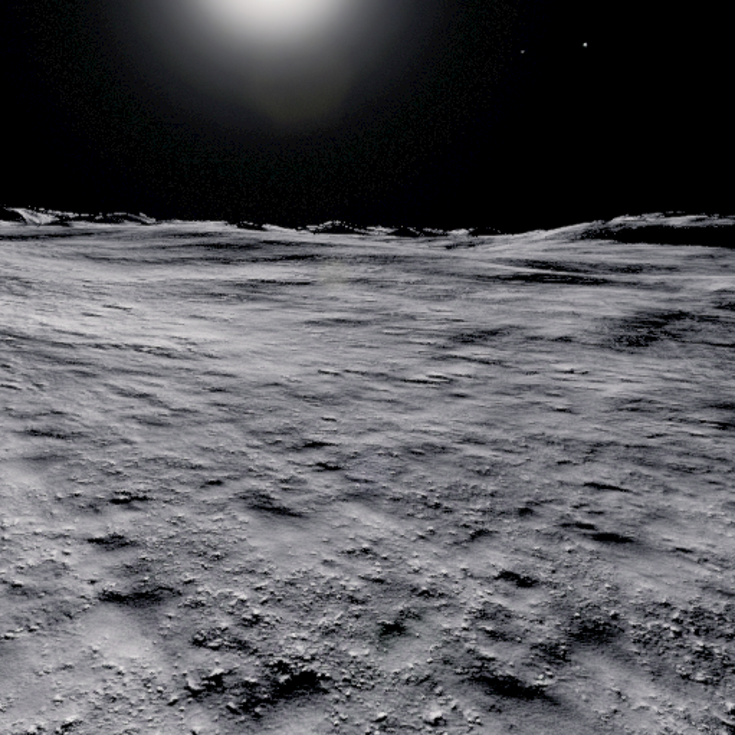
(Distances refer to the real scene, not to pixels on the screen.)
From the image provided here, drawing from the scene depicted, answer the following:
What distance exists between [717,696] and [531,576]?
7.65ft

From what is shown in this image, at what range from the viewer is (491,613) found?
6369 millimetres

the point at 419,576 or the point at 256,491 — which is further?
the point at 256,491

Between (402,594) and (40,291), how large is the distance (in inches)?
1160

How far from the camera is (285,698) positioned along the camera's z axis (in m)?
4.78

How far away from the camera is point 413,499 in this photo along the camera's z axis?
346 inches

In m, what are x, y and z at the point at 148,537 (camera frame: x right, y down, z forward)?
(-3.21, 2.47, 6.64)

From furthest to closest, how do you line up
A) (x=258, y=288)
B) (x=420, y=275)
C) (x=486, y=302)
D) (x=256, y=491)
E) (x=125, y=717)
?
(x=420, y=275)
(x=258, y=288)
(x=486, y=302)
(x=256, y=491)
(x=125, y=717)

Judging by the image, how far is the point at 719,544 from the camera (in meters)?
8.59

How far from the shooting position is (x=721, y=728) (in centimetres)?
528

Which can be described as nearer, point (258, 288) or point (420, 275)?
point (258, 288)

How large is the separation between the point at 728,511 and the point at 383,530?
7363 mm

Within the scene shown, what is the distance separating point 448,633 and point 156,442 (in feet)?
21.9

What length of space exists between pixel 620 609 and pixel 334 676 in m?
4.30

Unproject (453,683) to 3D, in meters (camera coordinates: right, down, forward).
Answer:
(0.95, 3.54, 5.28)

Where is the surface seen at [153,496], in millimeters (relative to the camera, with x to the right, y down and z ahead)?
(-3592, 2147, 7580)

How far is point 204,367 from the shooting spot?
15.0 metres

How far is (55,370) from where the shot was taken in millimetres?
12649

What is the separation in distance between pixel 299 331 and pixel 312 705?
18.9 meters

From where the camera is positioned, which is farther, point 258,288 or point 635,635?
point 258,288

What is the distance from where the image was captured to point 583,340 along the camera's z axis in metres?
24.5

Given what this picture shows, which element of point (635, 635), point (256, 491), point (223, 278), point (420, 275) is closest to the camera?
point (635, 635)

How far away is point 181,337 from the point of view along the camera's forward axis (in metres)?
18.9
